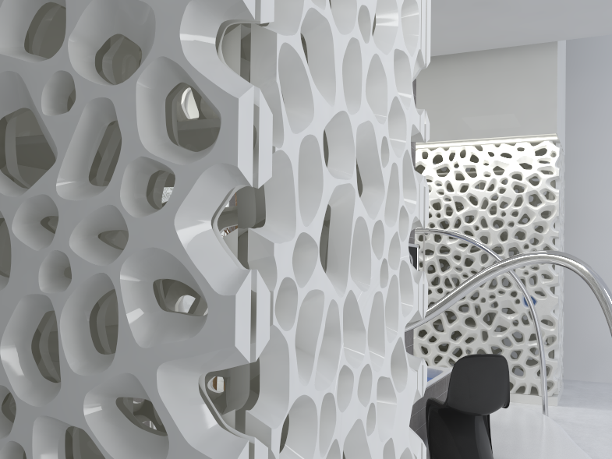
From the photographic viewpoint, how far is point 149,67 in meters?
1.13

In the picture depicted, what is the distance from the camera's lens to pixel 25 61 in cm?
124

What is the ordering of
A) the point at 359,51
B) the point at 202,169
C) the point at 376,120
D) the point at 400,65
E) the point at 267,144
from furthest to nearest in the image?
the point at 400,65 → the point at 376,120 → the point at 359,51 → the point at 267,144 → the point at 202,169

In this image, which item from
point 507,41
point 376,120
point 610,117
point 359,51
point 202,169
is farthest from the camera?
point 610,117

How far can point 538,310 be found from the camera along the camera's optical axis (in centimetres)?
827

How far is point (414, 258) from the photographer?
508 centimetres

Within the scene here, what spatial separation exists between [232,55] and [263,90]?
3.5 inches

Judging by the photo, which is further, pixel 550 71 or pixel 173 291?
pixel 550 71

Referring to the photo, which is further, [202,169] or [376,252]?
[376,252]

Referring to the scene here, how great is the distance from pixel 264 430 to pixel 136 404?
59.3 inches

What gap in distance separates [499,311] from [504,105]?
243 cm

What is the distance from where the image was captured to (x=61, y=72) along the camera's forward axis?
121cm

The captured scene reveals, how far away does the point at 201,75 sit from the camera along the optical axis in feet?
3.57

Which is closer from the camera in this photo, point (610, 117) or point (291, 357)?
point (291, 357)

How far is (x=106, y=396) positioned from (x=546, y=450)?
5079mm

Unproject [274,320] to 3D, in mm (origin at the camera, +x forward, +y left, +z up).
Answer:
(1162, 54, -154)

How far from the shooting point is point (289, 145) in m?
1.23

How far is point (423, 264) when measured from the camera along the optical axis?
24.8ft

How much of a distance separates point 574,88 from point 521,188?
197 cm

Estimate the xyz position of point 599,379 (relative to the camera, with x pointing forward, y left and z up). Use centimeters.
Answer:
(1001, -417, -214)

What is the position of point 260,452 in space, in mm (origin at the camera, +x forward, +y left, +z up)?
(1110, 75, -363)

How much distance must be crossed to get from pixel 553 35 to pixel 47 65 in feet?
23.1

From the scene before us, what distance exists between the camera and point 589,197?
33.5 feet
